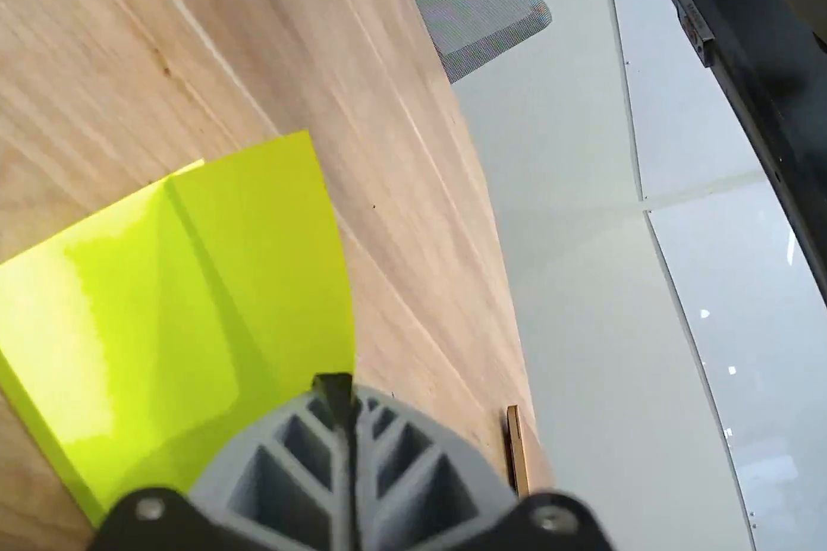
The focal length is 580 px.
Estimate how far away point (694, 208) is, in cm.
277.1
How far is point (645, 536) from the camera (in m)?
2.04
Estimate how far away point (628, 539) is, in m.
2.05
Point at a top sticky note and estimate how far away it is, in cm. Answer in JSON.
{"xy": [256, 267], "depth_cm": 13.4}
